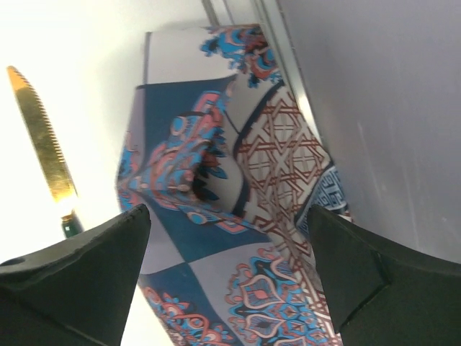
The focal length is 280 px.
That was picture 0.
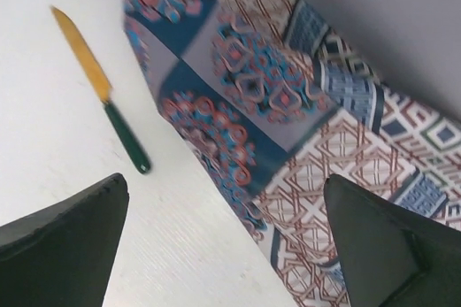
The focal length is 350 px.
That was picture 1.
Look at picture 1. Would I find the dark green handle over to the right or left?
left

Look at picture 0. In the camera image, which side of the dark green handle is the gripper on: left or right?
right

